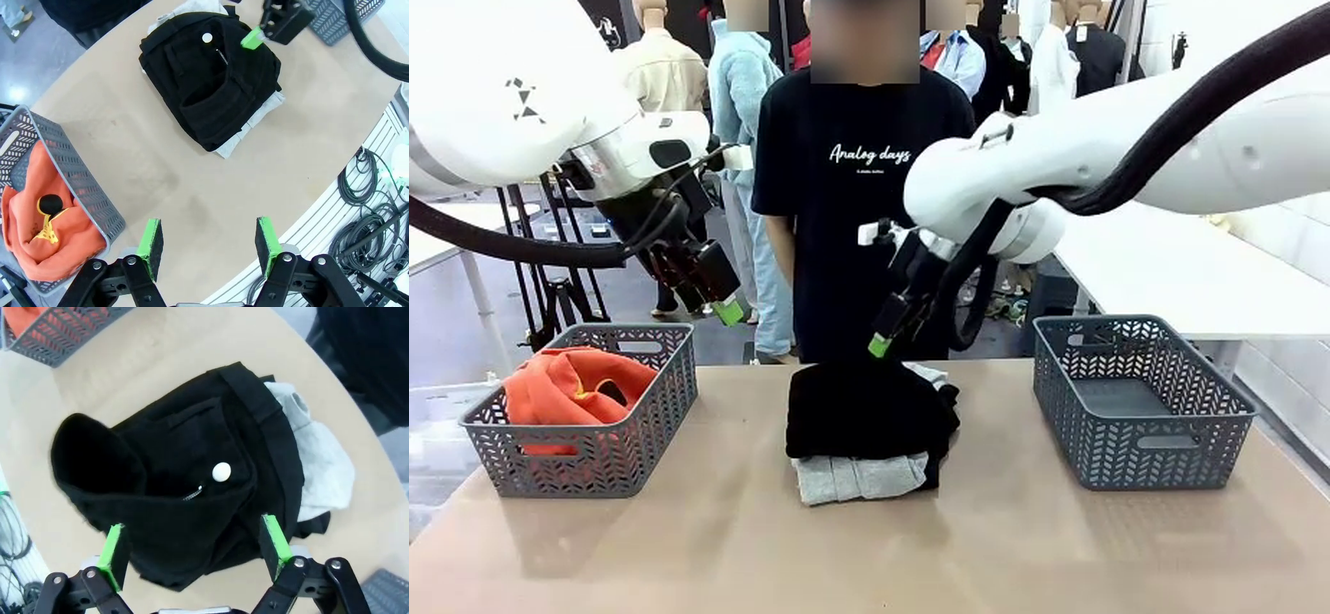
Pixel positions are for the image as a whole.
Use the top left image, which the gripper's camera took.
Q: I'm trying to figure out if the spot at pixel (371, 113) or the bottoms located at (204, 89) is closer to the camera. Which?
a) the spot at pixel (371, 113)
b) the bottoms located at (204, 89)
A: b)
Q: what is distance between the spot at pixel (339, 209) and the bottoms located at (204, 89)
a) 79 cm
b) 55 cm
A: b)
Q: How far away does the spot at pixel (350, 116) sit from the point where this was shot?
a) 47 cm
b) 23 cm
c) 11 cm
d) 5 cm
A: a)
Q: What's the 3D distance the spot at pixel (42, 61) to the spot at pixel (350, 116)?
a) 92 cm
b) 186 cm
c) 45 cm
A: b)
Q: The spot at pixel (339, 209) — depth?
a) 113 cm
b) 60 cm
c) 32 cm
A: b)
